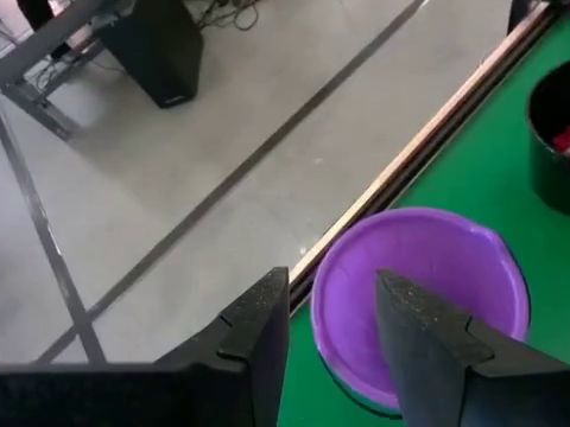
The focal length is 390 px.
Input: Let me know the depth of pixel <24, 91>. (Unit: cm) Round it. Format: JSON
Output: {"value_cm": 243}
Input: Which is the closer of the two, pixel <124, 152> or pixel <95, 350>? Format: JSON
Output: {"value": "pixel <95, 350>"}
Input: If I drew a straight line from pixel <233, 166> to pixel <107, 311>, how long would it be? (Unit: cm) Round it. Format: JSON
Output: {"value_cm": 89}
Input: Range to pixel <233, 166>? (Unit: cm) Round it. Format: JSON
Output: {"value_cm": 192}
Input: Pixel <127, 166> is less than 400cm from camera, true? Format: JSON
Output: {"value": true}
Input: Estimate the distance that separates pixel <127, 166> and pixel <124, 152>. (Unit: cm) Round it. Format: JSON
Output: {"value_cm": 14}
